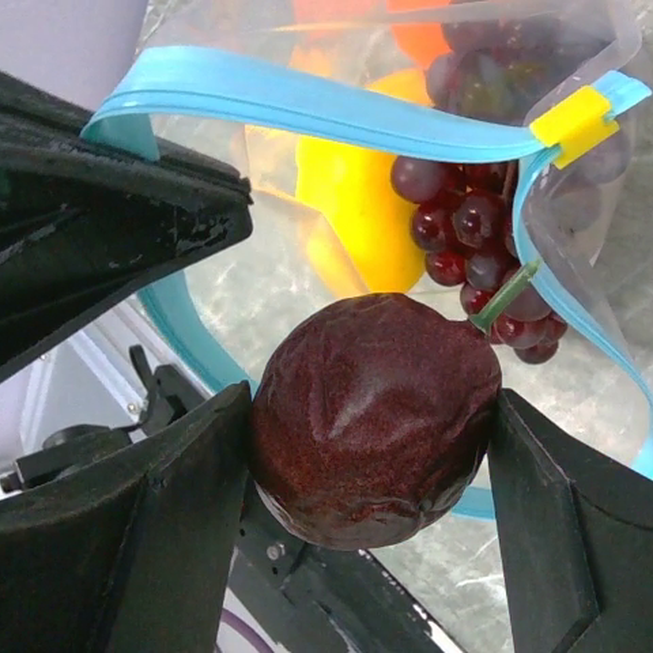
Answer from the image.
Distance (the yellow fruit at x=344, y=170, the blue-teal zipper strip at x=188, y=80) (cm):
14
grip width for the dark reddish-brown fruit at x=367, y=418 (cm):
5
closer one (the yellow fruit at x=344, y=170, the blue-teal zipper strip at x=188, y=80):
blue-teal zipper strip
